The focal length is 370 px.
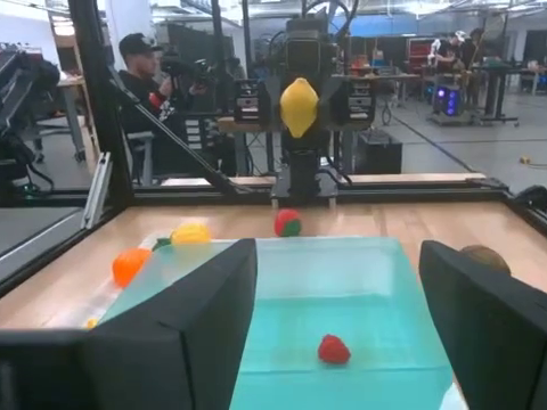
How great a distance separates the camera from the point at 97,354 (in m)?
0.039

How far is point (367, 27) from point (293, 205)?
15.228ft

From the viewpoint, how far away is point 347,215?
2.095ft

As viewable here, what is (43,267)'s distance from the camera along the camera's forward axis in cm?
53.7

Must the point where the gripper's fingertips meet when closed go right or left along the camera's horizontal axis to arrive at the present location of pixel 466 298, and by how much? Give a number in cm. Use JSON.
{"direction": "right", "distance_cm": 2.3}

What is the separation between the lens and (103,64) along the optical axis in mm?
667

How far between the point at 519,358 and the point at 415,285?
0.868ft

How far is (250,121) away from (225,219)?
218 mm

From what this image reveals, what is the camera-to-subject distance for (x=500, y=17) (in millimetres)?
4532

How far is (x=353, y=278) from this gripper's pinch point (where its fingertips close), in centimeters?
31.2

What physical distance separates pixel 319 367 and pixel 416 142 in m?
4.546

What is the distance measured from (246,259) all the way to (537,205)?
2.217 ft

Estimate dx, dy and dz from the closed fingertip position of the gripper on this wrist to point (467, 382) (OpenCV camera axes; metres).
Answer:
(0.024, 0.022, -0.028)

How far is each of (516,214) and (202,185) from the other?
58.5 centimetres

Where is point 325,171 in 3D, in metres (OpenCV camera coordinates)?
(0.103, -0.066, 0.721)

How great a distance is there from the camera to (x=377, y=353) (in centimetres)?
32.4

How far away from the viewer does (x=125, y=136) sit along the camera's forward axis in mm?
744

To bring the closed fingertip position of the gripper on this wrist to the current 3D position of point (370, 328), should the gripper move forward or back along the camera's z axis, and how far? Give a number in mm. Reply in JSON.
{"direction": "forward", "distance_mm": 248}

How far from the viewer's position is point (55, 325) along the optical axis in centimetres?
40.8

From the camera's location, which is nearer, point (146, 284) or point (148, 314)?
point (148, 314)

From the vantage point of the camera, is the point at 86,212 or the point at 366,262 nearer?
the point at 366,262

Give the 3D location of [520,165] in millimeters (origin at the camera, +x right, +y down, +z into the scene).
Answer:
(2629, -421, 3710)

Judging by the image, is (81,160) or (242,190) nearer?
(242,190)

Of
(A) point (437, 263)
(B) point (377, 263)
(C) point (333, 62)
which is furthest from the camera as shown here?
(C) point (333, 62)

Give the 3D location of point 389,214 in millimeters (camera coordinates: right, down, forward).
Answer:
(202, 17, 631)

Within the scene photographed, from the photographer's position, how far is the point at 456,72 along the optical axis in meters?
4.676

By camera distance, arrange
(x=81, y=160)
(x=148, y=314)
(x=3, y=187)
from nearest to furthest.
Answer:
(x=148, y=314) < (x=3, y=187) < (x=81, y=160)
